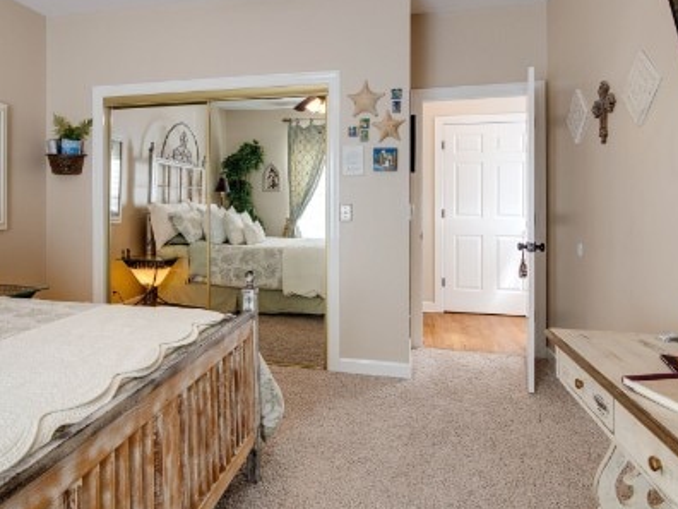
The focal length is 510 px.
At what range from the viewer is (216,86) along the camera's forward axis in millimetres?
3604

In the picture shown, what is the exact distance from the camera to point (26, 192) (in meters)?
3.66

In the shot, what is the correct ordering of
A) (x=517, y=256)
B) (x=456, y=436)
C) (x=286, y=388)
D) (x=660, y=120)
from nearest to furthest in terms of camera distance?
1. (x=660, y=120)
2. (x=456, y=436)
3. (x=286, y=388)
4. (x=517, y=256)

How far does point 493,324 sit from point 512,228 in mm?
1071

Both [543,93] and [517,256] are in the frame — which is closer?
[543,93]

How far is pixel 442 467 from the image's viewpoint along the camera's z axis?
2.41 meters

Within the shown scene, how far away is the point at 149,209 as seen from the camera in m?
3.86

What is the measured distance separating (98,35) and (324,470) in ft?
11.5

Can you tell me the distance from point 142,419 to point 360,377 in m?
2.38

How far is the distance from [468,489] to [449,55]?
124 inches

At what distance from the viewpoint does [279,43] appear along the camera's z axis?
3.54 meters

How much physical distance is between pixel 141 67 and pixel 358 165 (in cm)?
185

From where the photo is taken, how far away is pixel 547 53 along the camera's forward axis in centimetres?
400

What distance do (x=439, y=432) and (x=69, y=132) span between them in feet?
10.7

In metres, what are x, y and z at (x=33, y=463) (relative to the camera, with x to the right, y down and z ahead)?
(-0.54, 0.37, 0.87)

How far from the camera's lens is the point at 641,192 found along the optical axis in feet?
8.17

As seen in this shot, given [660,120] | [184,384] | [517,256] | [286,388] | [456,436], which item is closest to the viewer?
[184,384]

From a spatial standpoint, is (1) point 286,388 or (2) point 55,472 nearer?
(2) point 55,472

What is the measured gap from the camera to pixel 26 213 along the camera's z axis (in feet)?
12.0

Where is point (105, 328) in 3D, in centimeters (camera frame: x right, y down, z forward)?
(-84, 26, 177)

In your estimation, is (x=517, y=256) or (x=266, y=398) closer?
(x=266, y=398)

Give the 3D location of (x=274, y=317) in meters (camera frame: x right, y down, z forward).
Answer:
(-0.50, 0.47, 3.88)

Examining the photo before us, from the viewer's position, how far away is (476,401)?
3.22m
